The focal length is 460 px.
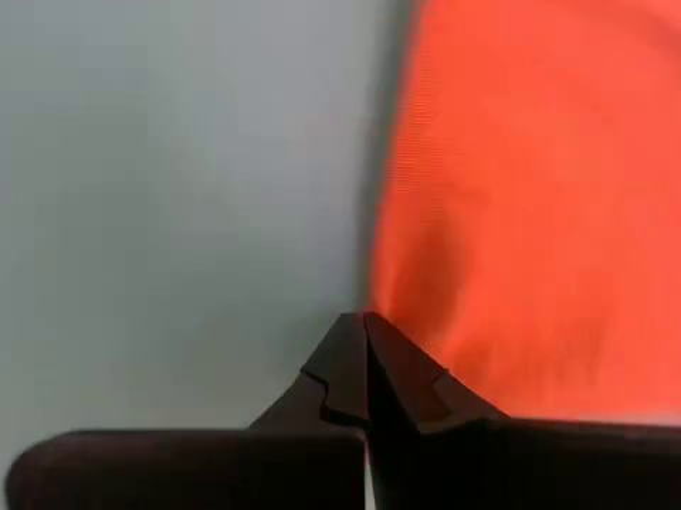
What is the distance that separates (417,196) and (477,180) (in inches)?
0.78

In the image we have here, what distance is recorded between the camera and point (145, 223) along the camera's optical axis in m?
0.103

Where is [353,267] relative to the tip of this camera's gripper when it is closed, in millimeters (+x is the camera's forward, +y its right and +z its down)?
(15, 1, -16)

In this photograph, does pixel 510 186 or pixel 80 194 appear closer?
pixel 80 194

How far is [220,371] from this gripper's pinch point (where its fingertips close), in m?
0.036

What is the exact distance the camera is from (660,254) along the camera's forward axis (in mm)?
169

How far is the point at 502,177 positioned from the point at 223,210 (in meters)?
0.082

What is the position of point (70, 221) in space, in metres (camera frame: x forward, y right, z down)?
(0.097, -0.060, -0.007)

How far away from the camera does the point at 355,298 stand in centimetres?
12.7

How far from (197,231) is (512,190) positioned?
0.092 m

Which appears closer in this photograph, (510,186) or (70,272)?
(70,272)

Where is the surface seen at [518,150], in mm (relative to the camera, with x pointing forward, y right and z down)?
(139, 52, -31)

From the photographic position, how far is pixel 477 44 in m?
0.128

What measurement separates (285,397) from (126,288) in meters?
0.058

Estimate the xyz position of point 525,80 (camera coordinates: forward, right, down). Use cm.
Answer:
(13.5, 5.3, -5.0)

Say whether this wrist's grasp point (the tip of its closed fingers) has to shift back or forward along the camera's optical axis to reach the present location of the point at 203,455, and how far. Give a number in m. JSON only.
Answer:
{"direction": "back", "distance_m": 0.077}

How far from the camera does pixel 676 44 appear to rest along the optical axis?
6.04 inches

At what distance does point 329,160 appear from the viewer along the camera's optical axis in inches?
4.62

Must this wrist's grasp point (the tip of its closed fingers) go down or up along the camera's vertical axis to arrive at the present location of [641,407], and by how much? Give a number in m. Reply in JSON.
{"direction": "down", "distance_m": 0.039}

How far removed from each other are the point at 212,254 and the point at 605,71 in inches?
5.11

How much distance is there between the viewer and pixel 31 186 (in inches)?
3.65

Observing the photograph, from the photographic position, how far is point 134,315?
0.344 feet

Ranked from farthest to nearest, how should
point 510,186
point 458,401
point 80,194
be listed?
point 510,186 → point 80,194 → point 458,401

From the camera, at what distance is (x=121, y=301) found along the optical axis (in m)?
0.103

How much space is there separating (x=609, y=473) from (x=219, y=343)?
3.68 inches

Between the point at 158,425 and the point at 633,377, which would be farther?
the point at 633,377

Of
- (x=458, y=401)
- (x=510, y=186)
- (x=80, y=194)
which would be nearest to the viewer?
(x=458, y=401)
